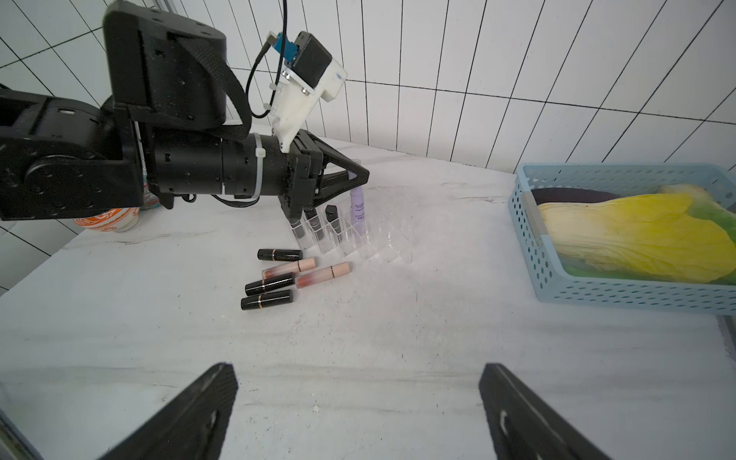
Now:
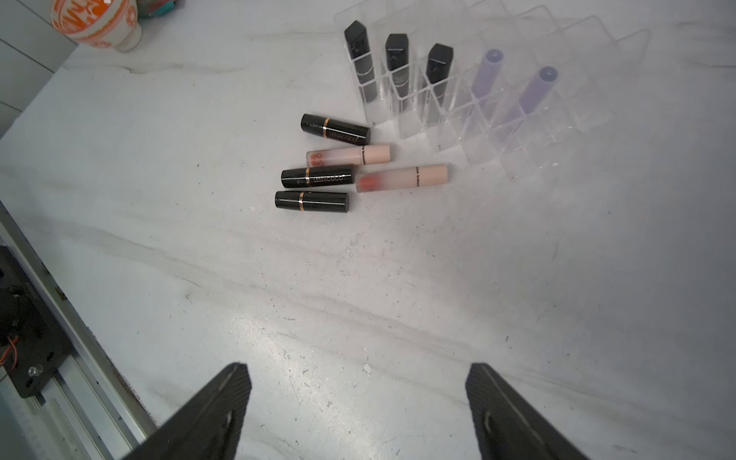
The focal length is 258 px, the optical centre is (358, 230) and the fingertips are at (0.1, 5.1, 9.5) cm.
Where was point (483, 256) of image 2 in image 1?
[379, 309]
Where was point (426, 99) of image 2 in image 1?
[329, 230]
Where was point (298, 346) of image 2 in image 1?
[261, 410]
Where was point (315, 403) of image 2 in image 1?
[277, 453]
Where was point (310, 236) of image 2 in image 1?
[267, 324]
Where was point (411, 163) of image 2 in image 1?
[328, 265]
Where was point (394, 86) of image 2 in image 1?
[311, 226]
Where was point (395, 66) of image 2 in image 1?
[310, 217]
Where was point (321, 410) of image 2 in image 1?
[283, 458]
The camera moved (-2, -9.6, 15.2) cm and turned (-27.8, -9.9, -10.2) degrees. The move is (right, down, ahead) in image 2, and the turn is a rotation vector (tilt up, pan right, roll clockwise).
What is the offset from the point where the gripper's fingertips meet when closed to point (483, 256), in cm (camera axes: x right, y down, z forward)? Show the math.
In image 1: (379, 309)
Lens distortion: small, but non-square pixels can throw off triangulation
Depth by eye ≈ 24.7 cm
Right of the camera = (x − centre x) × depth ÷ focal length = (483 − 358) × 24.7 ÷ 258 = 12.0 cm
Down from the camera = (y − centre y) × depth ÷ focal length = (256 − 230) × 24.7 ÷ 258 = 2.5 cm
From the fingertips = (right, down, depth) − fingertips = (12.0, 2.5, 24.7) − (0.1, 5.1, 9.5) = (11.9, -2.6, 15.2) cm
Between the fingers? no
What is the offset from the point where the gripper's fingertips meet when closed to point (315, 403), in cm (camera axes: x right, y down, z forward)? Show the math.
In image 1: (277, 453)
Lens distortion: small
Without the rotation = (277, 453) rotated by (27.8, 9.9, 10.2) degrees = (317, 277)
Shift in y = 277 − 403 = -126 px
Pixels from centre = 277 − 230 = 47 px
Depth = (focal length × move down − pixels from centre × move ahead) ÷ shift = (258 × (-9.6) − 47 × 15.2) ÷ (-126) = (-2476.8 − 714.4) ÷ (-126) = -3191.2 ÷ (-126) = 25.3 cm
Right of the camera ≈ -4.2 cm
Down from the camera ≈ 15.8 cm
From the fingertips = (right, down, depth) − fingertips = (-4.2, 15.8, 25.3) − (0.1, 5.1, 9.5) = (-4.3, 10.7, 15.8) cm
Between the fingers? no
